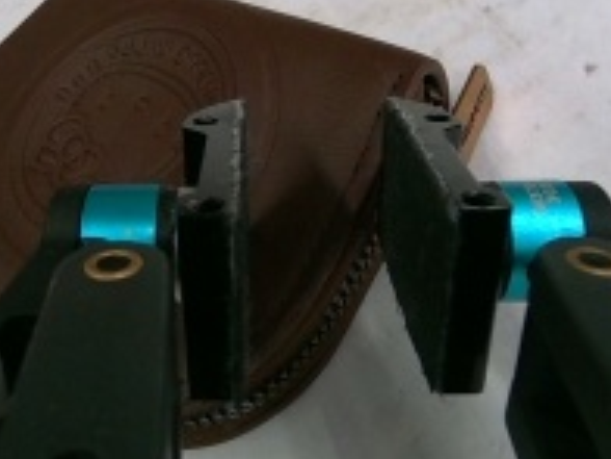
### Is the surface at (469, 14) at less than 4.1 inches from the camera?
No.

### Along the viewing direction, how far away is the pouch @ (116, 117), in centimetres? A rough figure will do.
13

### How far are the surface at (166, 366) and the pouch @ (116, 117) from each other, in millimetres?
78

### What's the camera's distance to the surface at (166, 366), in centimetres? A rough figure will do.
6

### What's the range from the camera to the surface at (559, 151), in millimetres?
127

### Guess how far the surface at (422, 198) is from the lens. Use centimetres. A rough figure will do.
9

